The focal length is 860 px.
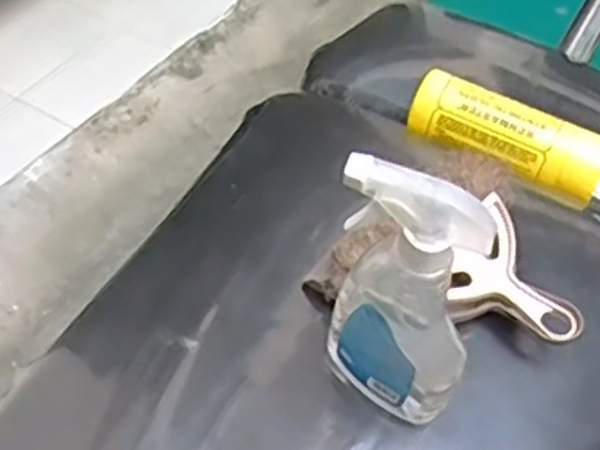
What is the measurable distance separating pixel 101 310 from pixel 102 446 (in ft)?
0.433

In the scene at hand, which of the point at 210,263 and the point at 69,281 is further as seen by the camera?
the point at 69,281

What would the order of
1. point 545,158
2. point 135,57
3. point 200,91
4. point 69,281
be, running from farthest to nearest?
point 135,57, point 200,91, point 69,281, point 545,158

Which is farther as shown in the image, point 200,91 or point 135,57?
point 135,57

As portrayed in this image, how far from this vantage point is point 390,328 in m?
0.551

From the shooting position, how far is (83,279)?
1410 millimetres

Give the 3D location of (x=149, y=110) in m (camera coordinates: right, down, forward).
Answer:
(-0.302, -0.230, 1.714)

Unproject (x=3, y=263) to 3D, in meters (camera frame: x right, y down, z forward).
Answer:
(-0.495, 0.065, 1.421)

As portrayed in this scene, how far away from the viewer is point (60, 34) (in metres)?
2.316

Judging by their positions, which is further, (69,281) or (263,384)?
(69,281)

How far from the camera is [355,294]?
56.3 centimetres

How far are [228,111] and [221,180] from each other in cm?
97.3

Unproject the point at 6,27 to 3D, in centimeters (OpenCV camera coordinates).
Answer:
(-80.3, -54.1, 232.8)

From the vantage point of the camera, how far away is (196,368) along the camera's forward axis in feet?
2.095

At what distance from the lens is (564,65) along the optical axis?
1.029 metres

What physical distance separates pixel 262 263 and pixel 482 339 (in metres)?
0.188

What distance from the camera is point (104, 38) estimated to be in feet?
7.538

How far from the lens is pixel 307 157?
2.566 feet

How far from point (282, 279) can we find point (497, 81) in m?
0.493

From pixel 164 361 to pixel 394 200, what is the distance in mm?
259

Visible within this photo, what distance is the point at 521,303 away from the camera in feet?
2.128

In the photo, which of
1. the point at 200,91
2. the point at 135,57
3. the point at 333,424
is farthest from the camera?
the point at 135,57

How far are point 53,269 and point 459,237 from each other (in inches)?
42.45
